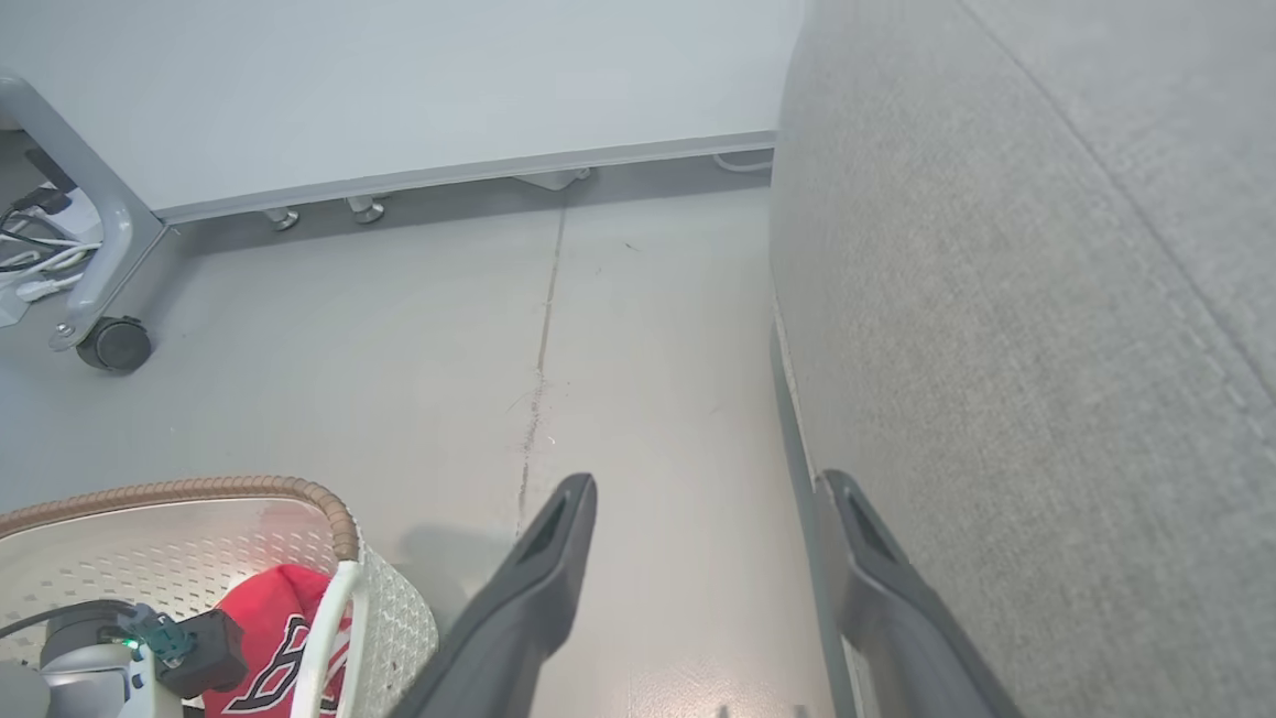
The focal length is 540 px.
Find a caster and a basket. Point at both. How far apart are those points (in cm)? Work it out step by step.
Caster: pixel (112, 344), depth ≈ 53.9 cm
Basket: pixel (213, 491), depth ≈ 29.5 cm
Gap across the image ≈ 35.3 cm
Depth gap = 53.9 − 29.5 = 24.4 cm
Straight-line distance = √(gap across the image² + depth gap²) = √(35.3² + 24.4²) = 42.9 cm
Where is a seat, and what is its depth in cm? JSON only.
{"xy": [1095, 330], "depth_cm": 11.0}
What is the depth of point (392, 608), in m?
0.300
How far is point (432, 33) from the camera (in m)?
0.484
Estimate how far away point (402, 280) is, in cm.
61.1
